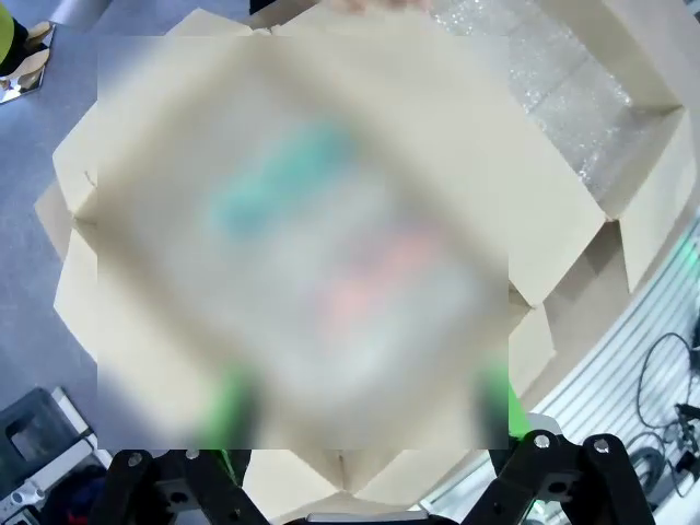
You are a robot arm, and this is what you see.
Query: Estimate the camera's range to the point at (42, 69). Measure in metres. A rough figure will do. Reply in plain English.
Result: Measured from the camera, the point at (42, 69) is 1.18 m away.
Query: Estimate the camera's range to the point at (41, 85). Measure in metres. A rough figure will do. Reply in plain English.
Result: Measured from the camera, the point at (41, 85) is 1.20 m away.
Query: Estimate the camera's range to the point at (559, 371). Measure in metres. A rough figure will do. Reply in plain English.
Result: Measured from the camera, the point at (559, 371) is 0.44 m away.
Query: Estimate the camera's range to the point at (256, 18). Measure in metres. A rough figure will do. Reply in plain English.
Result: Measured from the camera, the point at (256, 18) is 0.41 m away.
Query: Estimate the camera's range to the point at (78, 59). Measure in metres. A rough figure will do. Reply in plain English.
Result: Measured from the camera, the point at (78, 59) is 1.22 m away.
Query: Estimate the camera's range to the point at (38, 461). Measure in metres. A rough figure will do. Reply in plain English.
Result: Measured from the camera, the point at (38, 461) is 1.15 m away.
